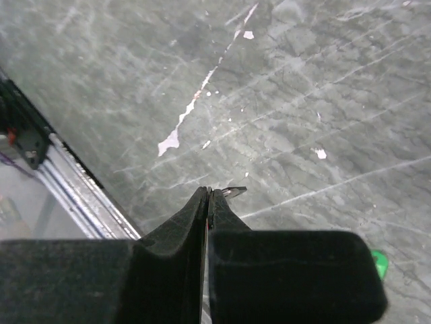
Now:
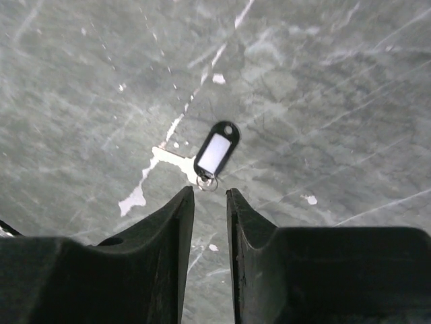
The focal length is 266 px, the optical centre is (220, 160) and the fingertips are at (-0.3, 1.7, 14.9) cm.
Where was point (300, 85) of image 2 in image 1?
[318, 40]
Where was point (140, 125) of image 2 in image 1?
[183, 75]
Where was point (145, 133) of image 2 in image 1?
[186, 83]
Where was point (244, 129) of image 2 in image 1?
[265, 81]
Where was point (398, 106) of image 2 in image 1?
[412, 62]
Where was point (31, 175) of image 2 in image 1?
[100, 115]
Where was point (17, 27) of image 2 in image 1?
out of view
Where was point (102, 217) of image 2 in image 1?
[144, 156]
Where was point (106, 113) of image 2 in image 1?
[159, 64]
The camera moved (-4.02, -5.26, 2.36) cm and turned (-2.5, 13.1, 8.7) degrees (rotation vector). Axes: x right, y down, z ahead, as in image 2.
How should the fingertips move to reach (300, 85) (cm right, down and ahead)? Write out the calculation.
Match in image 1: (318, 40)
Lens distortion: small
Corrected for the turn = (318, 40) rotated by (2.5, -13.1, -8.7) degrees = (236, 23)
Parallax in x = 236 − 300 = -64 px
Pixels from centre = 236 − 220 = 16 px
Depth = (focal length × move right − pixels from centre × move ahead) ÷ parallax = (266 × (-4.02) − 16 × 2.36) ÷ (-64) = (-1069.32 − 37.76) ÷ (-64) = -1107.08 ÷ (-64) = 17.3 cm
Right of the camera = (x − centre x) × depth ÷ focal length = (300 − 220) × 17.3 ÷ 266 = 5.2 cm
Down from the camera = (y − centre y) × depth ÷ focal length = (85 − 160) × 17.3 ÷ 266 = -4.9 cm
Offset = (right, down, depth) − fingertips = (5.2, -4.9, 17.3) − (-0.3, 1.7, 14.9) = (5.5, -6.6, 2.4) cm
If I closed now, would that point be between the fingertips? no
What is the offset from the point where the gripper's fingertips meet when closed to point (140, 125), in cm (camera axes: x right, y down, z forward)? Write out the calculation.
Match in image 1: (183, 75)
Lens distortion: small
Corrected for the turn = (183, 75) rotated by (2.5, -13.1, -8.7) degrees = (102, 68)
Parallax in y = 68 − 125 = -57 px
Pixels from centre = 68 − 160 = -92 px
Depth = (focal length × move down − pixels from centre × move ahead) ÷ parallax = (266 × (-5.26) − (-92) × 2.36) ÷ (-57) = (-1399.16 − (-217.12)) ÷ (-57) = -1182.04 ÷ (-57) = 20.7 cm
Right of the camera = (x − centre x) × depth ÷ focal length = (140 − 220) × 20.7 ÷ 266 = -6.2 cm
Down from the camera = (y − centre y) × depth ÷ focal length = (125 − 160) × 20.7 ÷ 266 = -2.7 cm
Offset = (right, down, depth) − fingertips = (-6.2, -2.7, 20.7) − (-0.3, 1.7, 14.9) = (-5.9, -4.4, 5.8) cm
If I closed now, would that point be between the fingertips? no
